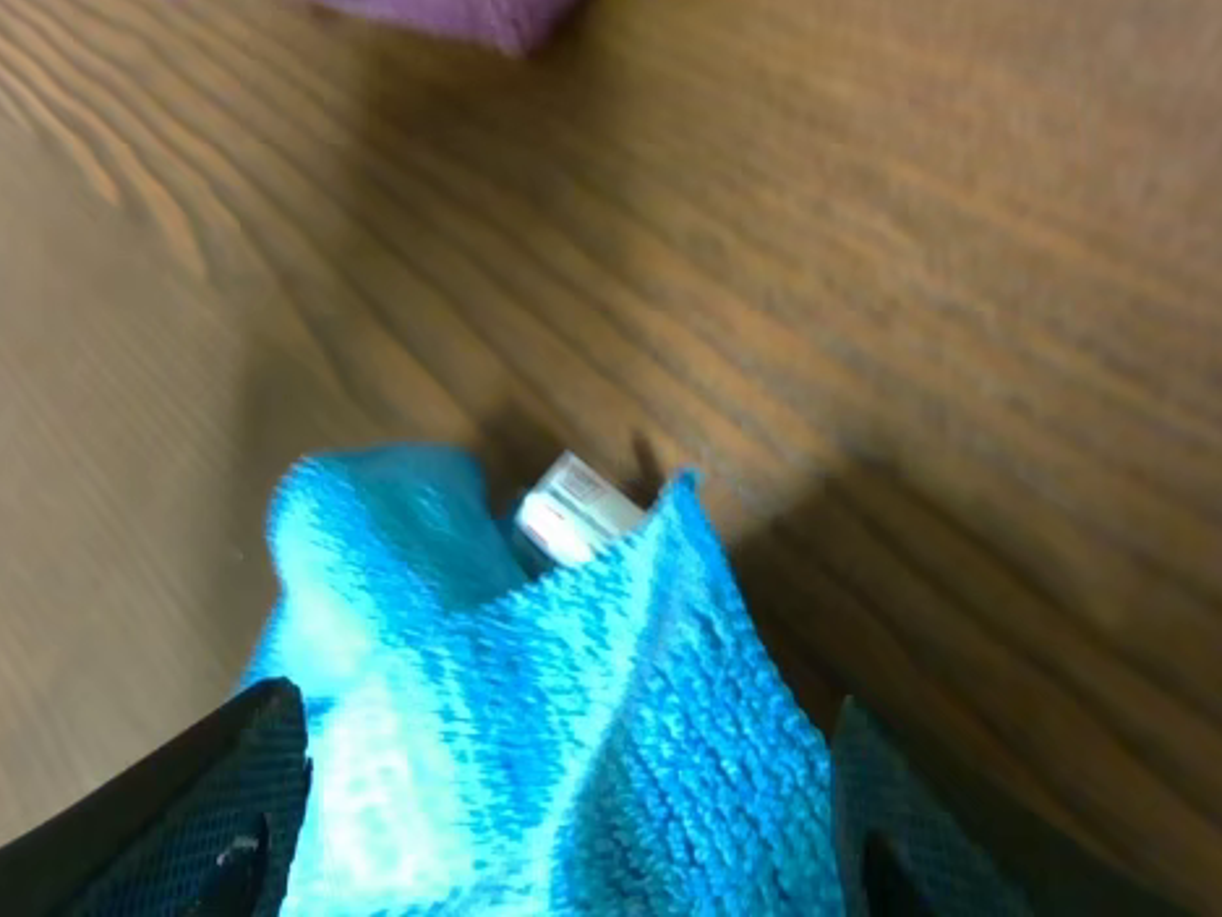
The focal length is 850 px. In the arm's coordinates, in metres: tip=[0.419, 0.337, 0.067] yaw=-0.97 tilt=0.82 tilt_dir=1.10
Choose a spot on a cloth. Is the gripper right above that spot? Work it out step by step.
Cloth: at (570, 756)
Where the gripper would land: (669, 736)
Gap right in the image ≈ -0.015 m
Gap up in the image ≈ -0.003 m
Image right, in the arm's axes = (cos(yaw), sin(yaw)) = (cos(-0.97), sin(-0.97)) = (0.565, -0.825)
Image up, in the arm's axes = (-sin(yaw), cos(yaw)) = (0.825, 0.565)
Move = gap right × image right + gap up × image up = -0.015 × (0.565, -0.825) + (-0.003) × (0.825, 0.565) = (-0.011, 0.011) m
Target = tip + move = (0.419, 0.337) + (-0.011, 0.011) = (0.408, 0.348) m
Distance to move = √((-0.011)² + 0.011²) = 0.016 m
Lined up (within 0.02 m)? 0.016 < 0.02, so yes
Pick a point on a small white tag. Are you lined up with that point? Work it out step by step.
Small white tag: at (578, 513)
Where the gripper would land: (669, 736)
Gap right in the image ≈ -0.028 m
Gap up in the image ≈ 0.040 m
Image right, in the arm's axes = (cos(yaw), sin(yaw)) = (cos(-0.97), sin(-0.97)) = (0.565, -0.825)
Image up, in the arm's axes = (-sin(yaw), cos(yaw)) = (0.825, 0.565)
Move = gap right × image right + gap up × image up = -0.028 × (0.565, -0.825) + 0.040 × (0.825, 0.565) = (0.017, 0.046) m
Target = tip + move = (0.419, 0.337) + (0.017, 0.046) = (0.436, 0.383) m
Distance to move = √(0.017² + 0.046²) = 0.049 m
Lined up (within 0.02 m)? 0.049 ≥ 0.02, so no
